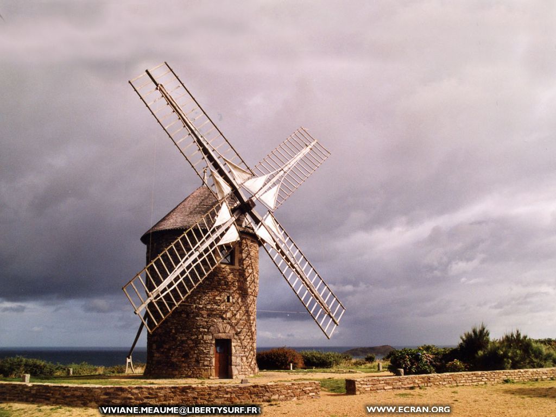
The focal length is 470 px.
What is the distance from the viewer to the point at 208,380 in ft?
56.6

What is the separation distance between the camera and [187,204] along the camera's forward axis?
2039 centimetres

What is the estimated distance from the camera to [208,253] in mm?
17531

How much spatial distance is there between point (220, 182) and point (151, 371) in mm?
7901

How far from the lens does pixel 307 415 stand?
36.9ft

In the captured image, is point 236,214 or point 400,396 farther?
point 236,214

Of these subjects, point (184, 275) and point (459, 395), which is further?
point (184, 275)

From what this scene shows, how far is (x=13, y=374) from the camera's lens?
23.6 m

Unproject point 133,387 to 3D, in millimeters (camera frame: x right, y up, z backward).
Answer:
(-3790, -4686, -12195)

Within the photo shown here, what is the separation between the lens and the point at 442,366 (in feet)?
59.1

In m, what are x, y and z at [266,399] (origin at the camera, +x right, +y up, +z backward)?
(-0.32, -5.24, -12.77)

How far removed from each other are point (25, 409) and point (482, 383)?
14.3 m

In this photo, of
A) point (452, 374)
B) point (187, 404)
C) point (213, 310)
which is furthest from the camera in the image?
point (213, 310)

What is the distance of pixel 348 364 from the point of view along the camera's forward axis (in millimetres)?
29875

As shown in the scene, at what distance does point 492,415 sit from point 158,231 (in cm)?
1341

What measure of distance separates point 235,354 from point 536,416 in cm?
1091

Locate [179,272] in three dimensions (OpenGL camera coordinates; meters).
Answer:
(-3.58, -2.33, -17.03)

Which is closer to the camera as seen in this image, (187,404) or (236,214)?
(187,404)

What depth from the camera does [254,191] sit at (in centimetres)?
1934

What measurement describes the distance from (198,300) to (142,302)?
11.1 ft

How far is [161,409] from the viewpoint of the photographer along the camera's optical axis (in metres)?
11.8

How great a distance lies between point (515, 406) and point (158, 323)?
1130 centimetres

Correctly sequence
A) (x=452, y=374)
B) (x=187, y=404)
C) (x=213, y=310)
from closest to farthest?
(x=187, y=404), (x=452, y=374), (x=213, y=310)
